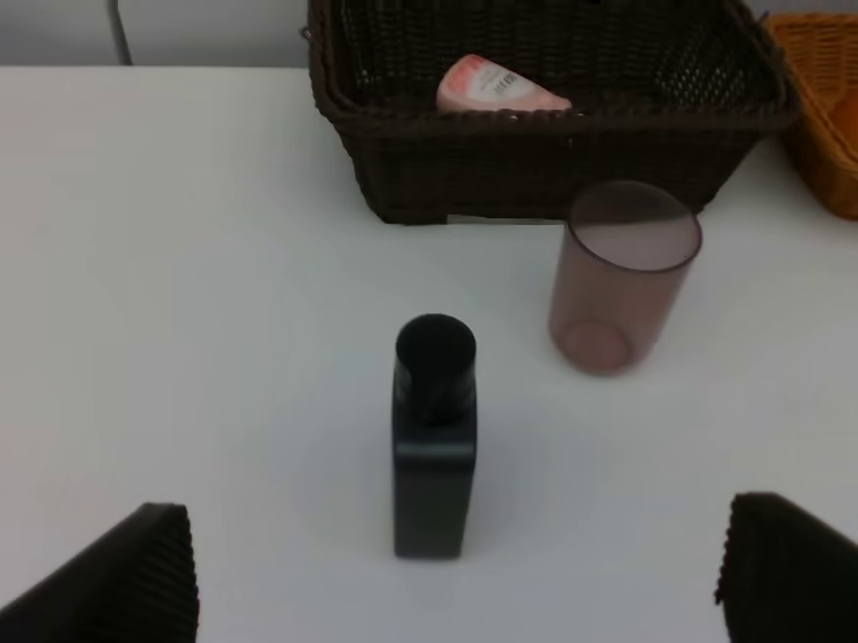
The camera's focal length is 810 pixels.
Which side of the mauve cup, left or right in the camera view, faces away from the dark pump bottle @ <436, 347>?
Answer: right
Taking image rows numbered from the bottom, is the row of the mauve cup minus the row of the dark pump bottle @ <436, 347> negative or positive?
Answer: positive
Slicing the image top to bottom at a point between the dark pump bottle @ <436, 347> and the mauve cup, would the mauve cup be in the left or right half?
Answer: right
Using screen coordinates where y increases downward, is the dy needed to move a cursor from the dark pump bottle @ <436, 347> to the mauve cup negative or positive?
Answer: negative
